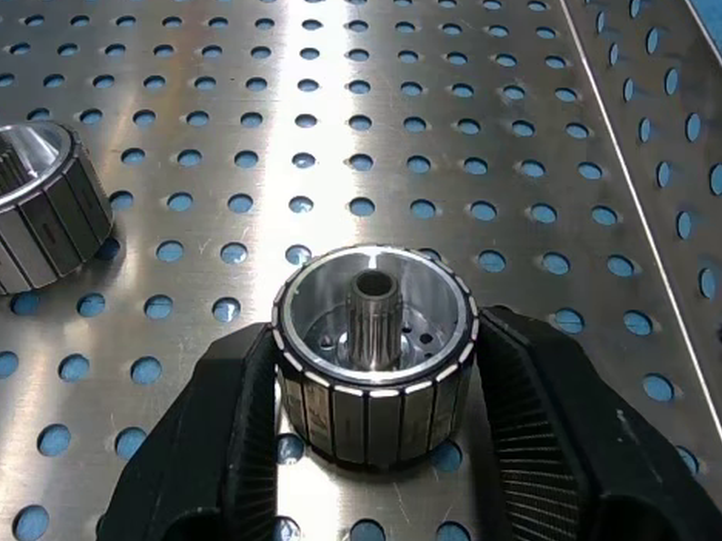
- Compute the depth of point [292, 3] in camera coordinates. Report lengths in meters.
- 0.194 meters
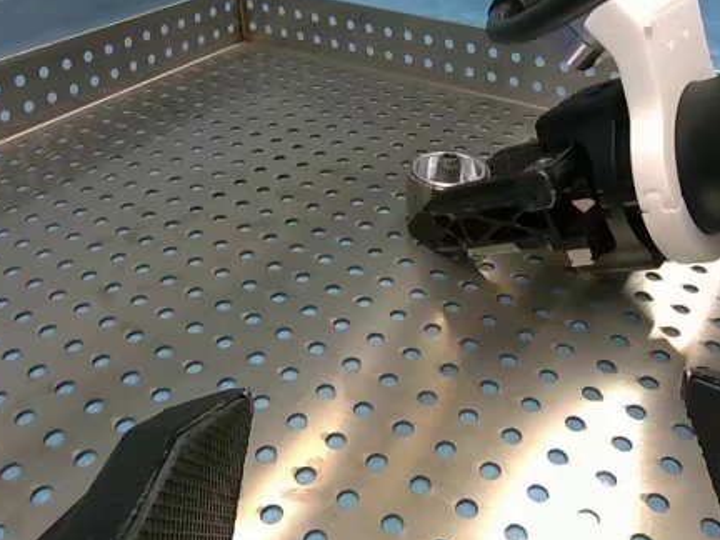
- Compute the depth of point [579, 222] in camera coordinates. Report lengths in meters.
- 0.224 meters
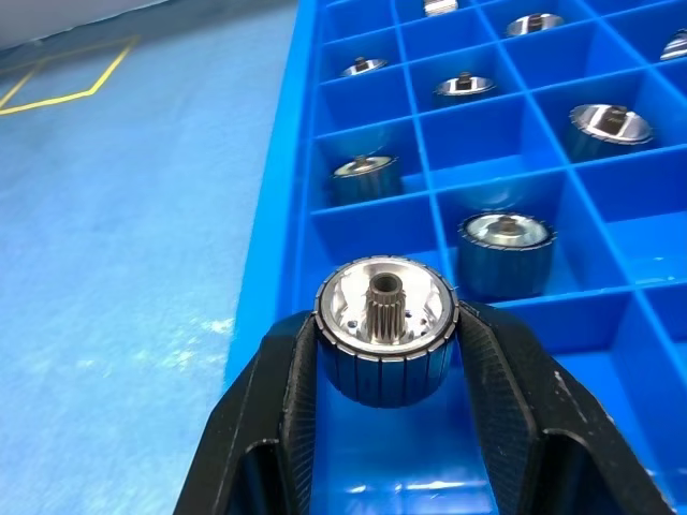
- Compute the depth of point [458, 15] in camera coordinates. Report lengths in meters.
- 0.236 meters
